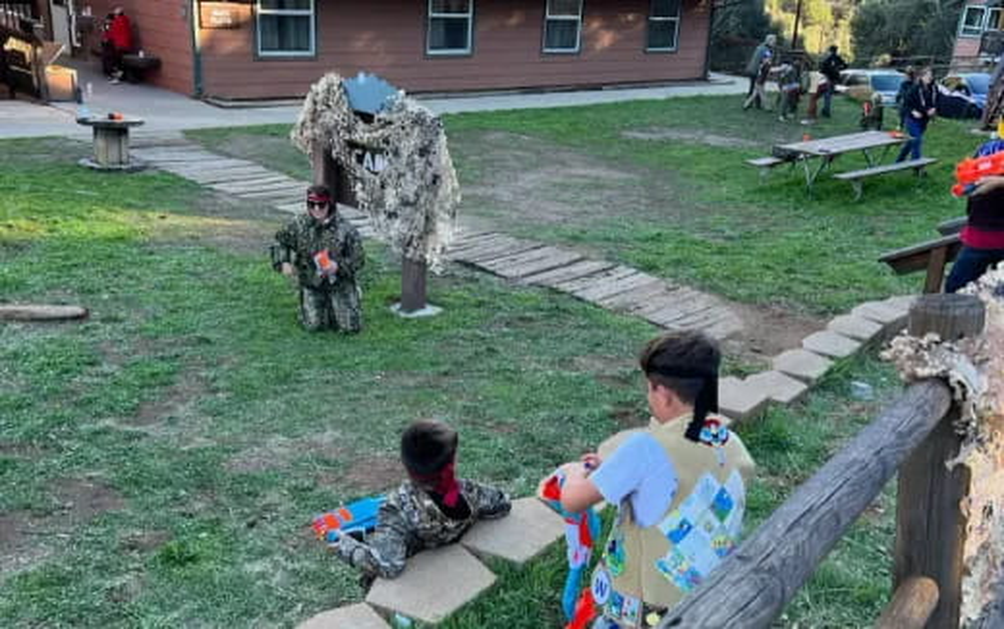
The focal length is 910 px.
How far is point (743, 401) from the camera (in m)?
5.211
